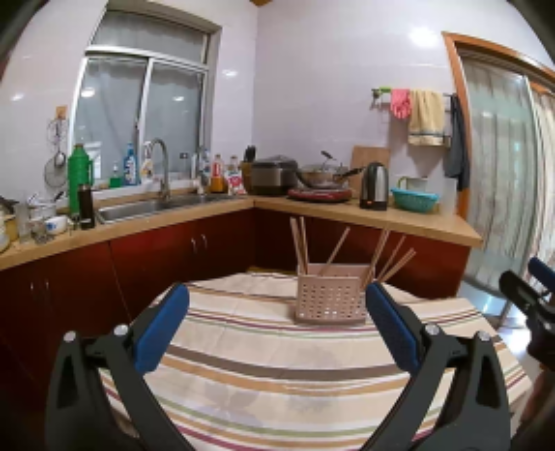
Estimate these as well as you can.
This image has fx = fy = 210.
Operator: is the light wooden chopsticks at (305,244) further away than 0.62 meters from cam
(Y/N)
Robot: N
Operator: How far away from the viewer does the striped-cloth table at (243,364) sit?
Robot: 0.353 meters
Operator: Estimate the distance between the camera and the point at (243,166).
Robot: 1.472 meters
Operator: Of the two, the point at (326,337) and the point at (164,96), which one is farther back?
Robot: The point at (164,96)
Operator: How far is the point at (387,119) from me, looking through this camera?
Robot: 1.140 meters
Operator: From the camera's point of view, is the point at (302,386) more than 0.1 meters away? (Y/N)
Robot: Y
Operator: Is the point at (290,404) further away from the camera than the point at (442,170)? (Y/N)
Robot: N
